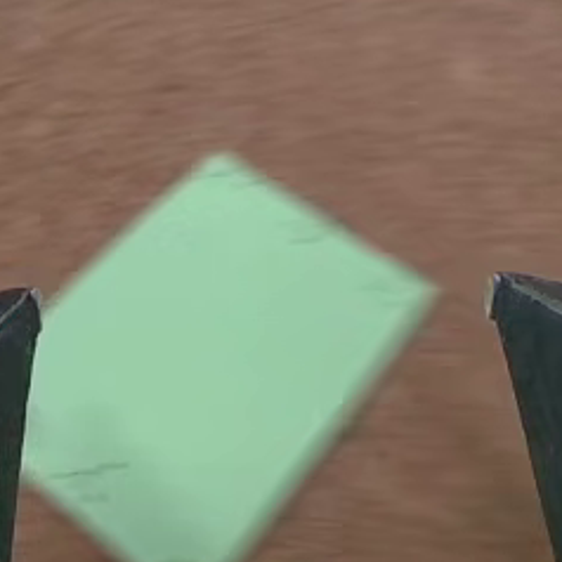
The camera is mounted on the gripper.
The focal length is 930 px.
- For a 30 millimeters opening, is the green note at pixel (208, 355) narrow enough?
(1) No
(2) Yes
- (1) No
